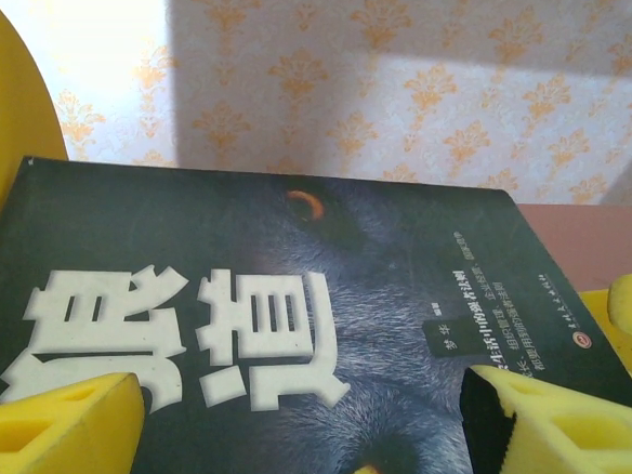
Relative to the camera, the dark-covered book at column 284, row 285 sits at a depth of fifteen centimetres.
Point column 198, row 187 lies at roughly seventeen centimetres from the camera.
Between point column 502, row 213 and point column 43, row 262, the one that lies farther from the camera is point column 502, row 213.
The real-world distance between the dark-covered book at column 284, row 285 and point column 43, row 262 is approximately eight centimetres.
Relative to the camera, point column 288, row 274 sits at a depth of fifteen centimetres.
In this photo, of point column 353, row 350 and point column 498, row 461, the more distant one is point column 353, row 350.
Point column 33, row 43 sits thirty-five centimetres from the camera.
